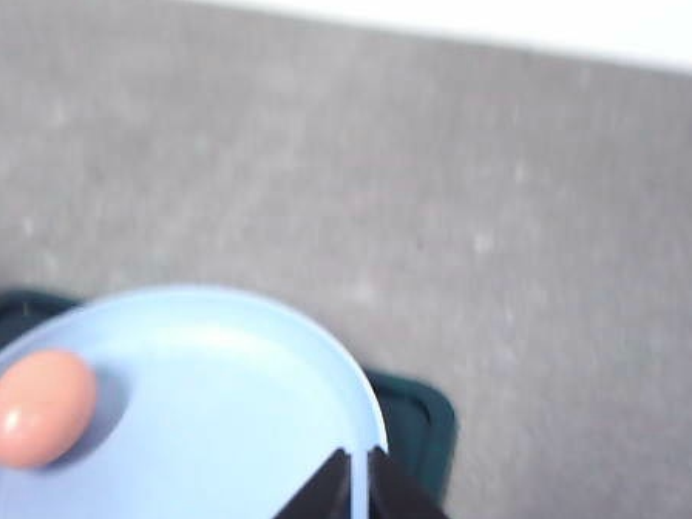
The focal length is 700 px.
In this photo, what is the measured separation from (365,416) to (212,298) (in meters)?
0.108

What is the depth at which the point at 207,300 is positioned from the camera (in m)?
0.369

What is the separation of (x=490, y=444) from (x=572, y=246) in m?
0.167

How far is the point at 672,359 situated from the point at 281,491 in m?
0.228

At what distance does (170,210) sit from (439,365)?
0.211 metres

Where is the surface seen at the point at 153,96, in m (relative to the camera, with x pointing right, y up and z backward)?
(-0.154, 0.130, -0.573)

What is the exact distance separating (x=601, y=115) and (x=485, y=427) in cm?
32.7

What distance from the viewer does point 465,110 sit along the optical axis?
0.570 m

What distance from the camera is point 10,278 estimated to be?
418 mm

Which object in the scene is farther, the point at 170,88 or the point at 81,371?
the point at 170,88

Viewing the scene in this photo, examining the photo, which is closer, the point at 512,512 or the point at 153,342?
the point at 512,512

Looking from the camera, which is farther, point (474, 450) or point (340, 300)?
point (340, 300)

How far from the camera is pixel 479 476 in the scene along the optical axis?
1.075 ft

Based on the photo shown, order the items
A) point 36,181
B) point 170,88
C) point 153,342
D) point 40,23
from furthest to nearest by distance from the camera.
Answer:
point 40,23 > point 170,88 > point 36,181 > point 153,342

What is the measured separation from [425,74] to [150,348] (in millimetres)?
362

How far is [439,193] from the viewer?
490 millimetres

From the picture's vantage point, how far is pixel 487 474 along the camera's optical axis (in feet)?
1.077

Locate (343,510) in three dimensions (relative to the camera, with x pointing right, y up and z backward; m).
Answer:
(0.000, -0.035, -0.097)

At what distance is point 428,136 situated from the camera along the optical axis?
0.543 metres

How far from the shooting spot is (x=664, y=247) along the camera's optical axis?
453 mm

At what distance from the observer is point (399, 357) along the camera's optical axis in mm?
380

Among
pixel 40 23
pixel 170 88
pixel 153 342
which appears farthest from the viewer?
pixel 40 23

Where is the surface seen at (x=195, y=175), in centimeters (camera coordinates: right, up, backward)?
(-10.6, 5.9, -49.8)
